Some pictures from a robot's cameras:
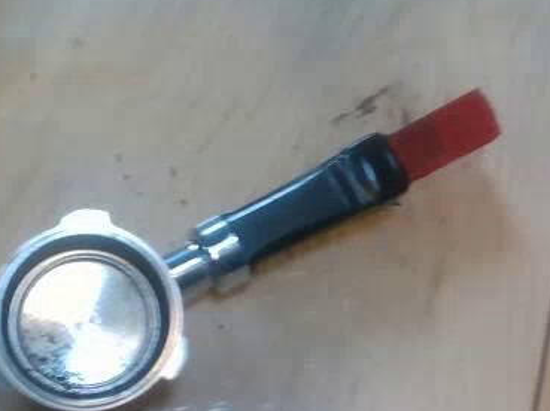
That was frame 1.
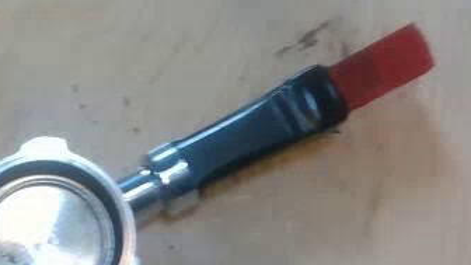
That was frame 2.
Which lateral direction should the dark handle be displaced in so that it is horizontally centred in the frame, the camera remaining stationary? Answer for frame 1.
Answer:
Left.
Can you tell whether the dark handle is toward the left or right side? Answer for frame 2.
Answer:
Right.
